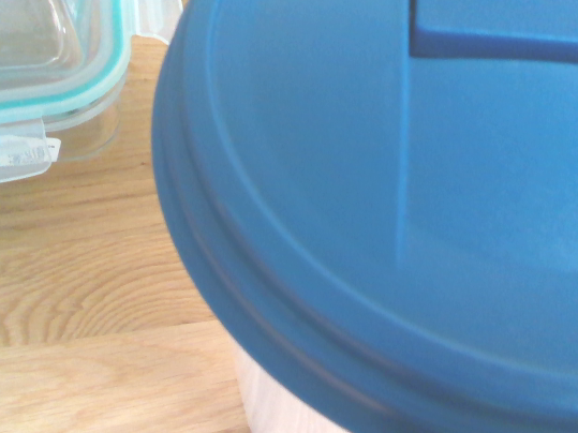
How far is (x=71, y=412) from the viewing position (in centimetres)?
28.0

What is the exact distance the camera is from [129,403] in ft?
0.928

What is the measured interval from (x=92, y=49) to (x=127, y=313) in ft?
0.402

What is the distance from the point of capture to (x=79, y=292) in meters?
0.306

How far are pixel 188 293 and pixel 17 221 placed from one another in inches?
3.64

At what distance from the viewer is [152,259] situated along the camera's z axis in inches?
12.36

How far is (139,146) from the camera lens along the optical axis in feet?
1.131

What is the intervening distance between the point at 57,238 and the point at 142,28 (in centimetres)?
11.1

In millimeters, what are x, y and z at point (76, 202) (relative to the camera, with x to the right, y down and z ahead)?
(-106, -7, 327)

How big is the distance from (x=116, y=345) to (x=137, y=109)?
131 millimetres

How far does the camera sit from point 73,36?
30.1cm

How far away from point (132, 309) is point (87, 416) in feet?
0.161

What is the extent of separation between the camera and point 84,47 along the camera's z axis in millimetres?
301

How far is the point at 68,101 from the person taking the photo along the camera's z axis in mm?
286

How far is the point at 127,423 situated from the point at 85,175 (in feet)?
0.418

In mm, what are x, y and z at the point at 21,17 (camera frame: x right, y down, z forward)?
(-121, -90, 297)

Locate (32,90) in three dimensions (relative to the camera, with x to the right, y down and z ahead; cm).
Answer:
(-11.0, -5.4, 28.3)

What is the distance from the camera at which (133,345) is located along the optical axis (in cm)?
29.5
